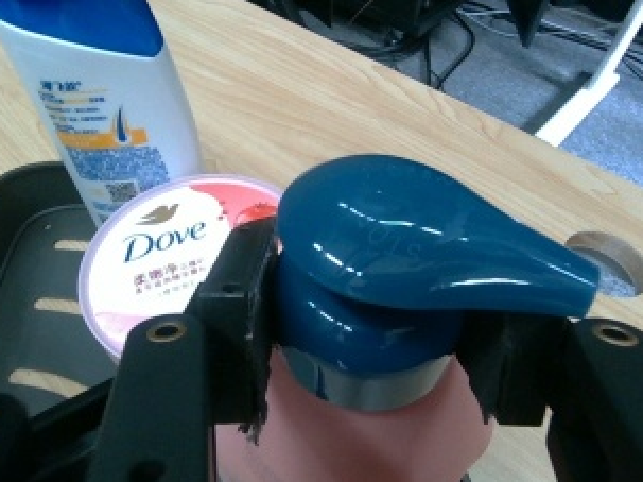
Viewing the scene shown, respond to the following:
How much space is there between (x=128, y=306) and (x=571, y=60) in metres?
1.837

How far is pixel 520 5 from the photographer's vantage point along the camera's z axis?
1488 millimetres

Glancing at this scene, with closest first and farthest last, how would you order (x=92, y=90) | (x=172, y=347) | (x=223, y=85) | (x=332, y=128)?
1. (x=172, y=347)
2. (x=92, y=90)
3. (x=332, y=128)
4. (x=223, y=85)

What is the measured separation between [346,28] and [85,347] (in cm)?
164.2

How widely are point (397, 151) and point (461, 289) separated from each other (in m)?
0.278

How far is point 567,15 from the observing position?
69.70 inches

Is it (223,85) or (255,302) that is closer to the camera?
(255,302)

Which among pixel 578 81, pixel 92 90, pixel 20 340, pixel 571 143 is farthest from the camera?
pixel 578 81

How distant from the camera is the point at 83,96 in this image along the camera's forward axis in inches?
6.49

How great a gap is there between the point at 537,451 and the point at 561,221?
6.01 inches

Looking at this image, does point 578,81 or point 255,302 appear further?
point 578,81

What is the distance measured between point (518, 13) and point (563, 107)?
0.365 m

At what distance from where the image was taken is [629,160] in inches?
49.93

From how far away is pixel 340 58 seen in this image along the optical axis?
416mm

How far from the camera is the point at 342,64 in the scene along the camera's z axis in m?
0.409

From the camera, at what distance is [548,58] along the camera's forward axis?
1604mm

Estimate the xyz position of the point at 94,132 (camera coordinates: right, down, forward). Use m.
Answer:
(-0.089, -0.042, 0.178)

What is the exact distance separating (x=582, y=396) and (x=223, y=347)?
2.11 inches

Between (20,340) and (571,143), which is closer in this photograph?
(20,340)

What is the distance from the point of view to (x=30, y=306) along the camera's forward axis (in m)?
0.245

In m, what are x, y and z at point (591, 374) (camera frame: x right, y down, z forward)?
(0.036, 0.018, 0.063)

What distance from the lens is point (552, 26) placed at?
1.715m

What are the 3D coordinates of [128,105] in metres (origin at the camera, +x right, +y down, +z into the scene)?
(-0.073, -0.051, 0.172)
